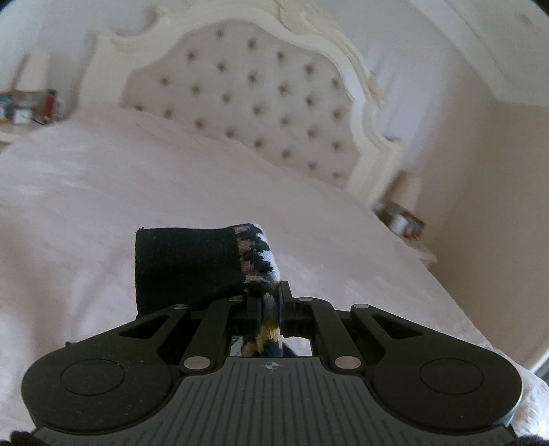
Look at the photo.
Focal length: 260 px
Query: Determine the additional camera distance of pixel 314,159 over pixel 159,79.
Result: Approx. 33.3 cm
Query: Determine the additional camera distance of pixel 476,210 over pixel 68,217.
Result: Approx. 102.8 cm
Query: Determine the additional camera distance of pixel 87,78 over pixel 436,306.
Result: Approx. 16.7 cm
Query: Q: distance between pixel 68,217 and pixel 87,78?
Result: Approx. 98.4 cm
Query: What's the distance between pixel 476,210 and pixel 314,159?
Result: Approx. 127.8 cm
